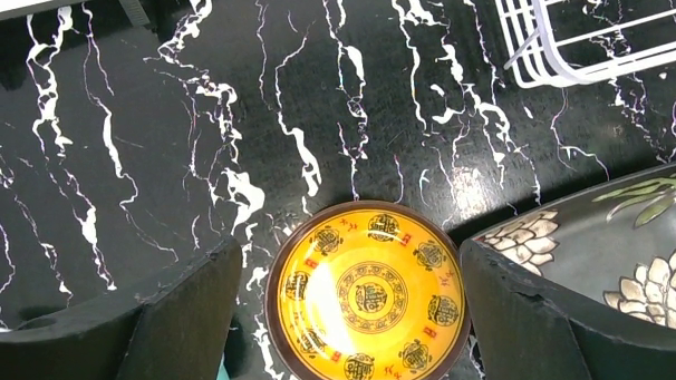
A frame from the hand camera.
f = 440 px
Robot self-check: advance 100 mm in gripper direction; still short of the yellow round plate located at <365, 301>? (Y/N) N
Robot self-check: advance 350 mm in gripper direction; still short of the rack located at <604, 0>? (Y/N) N
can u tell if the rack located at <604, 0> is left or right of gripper right
